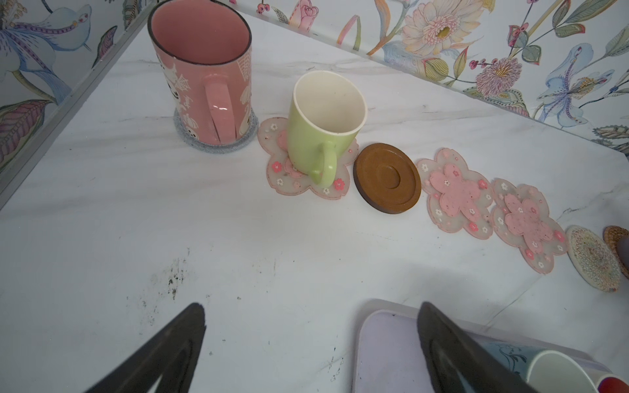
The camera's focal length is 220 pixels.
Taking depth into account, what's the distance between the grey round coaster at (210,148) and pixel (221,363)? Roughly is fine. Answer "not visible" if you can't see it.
approx. 23 centimeters
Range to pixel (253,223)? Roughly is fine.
approx. 27 centimeters
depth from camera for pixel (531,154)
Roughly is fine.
approx. 47 centimeters
